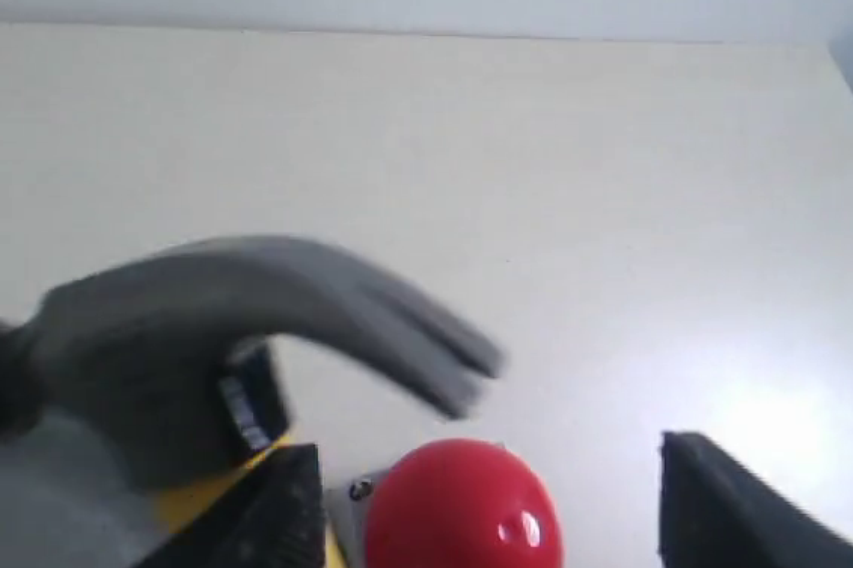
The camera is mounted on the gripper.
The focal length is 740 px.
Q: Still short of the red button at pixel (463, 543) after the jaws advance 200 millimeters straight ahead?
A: no
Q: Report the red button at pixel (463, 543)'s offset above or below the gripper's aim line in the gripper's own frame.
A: down by 124 millimeters
